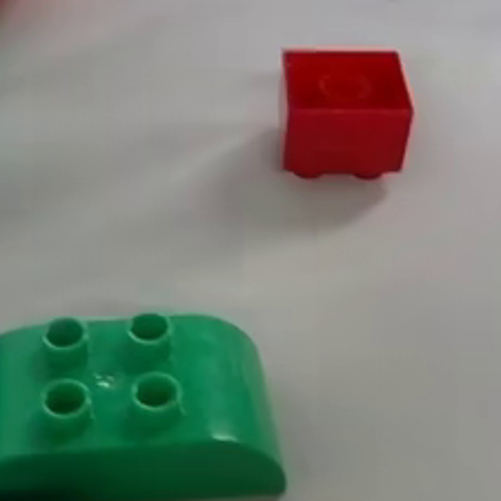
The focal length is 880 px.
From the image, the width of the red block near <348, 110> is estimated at 3 centimetres.
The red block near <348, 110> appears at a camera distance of 22 centimetres.
